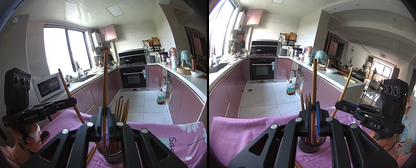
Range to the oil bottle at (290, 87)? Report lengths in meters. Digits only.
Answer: 1.71
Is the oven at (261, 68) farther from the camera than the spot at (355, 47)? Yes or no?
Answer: no
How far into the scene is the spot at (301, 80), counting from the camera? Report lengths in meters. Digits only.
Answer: 1.78
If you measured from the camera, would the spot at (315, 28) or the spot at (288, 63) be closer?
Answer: spot at (315, 28)
